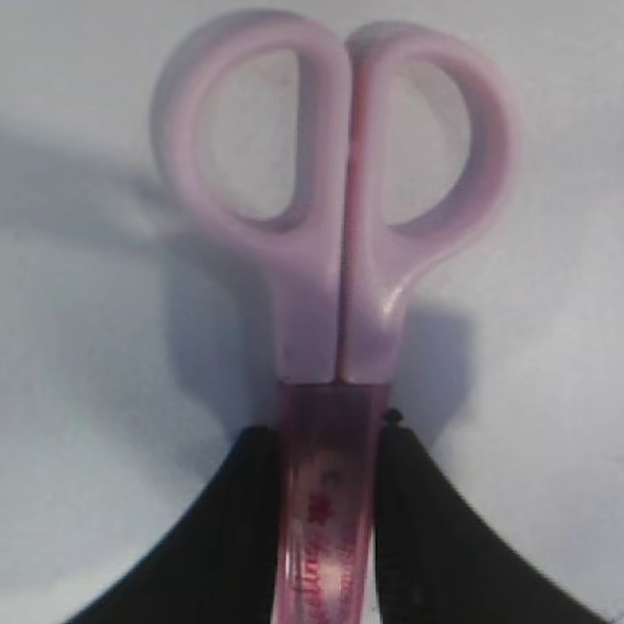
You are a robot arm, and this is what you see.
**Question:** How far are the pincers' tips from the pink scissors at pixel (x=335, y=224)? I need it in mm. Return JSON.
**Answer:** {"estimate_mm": 45}

